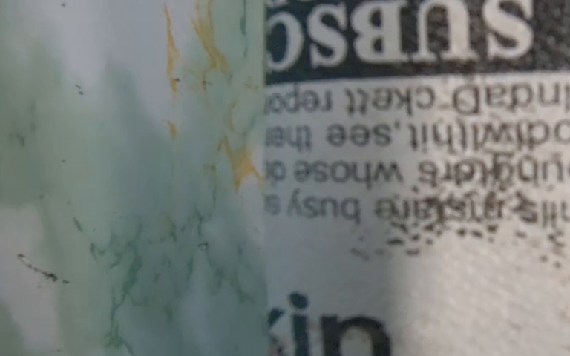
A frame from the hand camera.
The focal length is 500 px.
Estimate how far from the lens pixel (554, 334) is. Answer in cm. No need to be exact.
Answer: about 5 cm
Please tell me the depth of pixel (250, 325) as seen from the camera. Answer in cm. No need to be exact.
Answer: about 14 cm
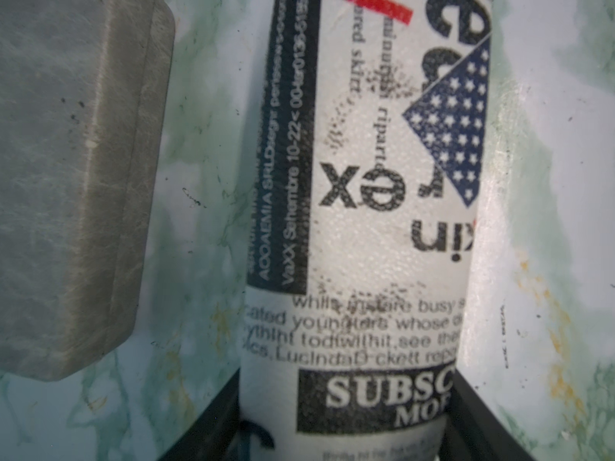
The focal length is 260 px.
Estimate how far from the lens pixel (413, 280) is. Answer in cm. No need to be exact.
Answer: about 6 cm
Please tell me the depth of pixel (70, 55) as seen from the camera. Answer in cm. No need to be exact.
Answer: about 11 cm
